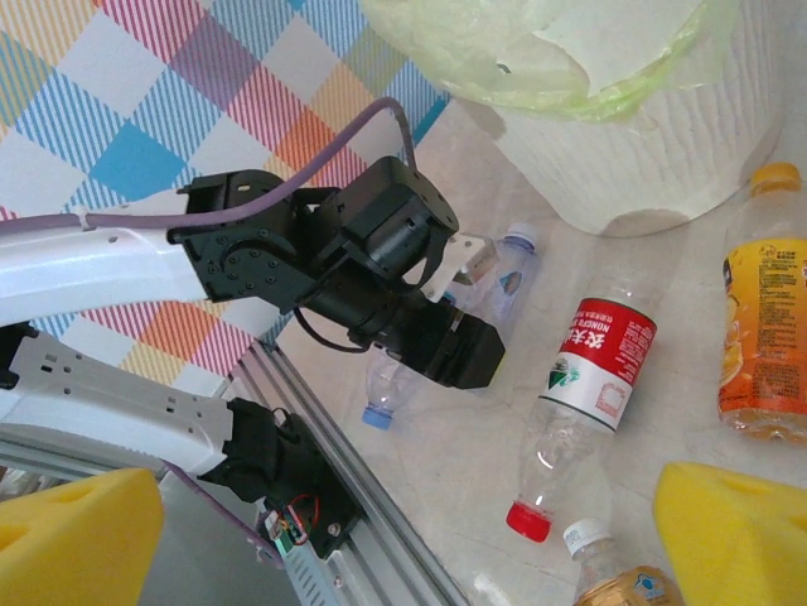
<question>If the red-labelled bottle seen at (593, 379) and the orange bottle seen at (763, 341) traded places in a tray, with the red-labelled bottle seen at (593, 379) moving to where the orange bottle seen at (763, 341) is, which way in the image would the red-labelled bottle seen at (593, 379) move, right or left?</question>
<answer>Right.</answer>
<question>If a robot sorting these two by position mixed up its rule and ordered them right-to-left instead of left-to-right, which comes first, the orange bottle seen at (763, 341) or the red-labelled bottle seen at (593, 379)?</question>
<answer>The orange bottle.</answer>
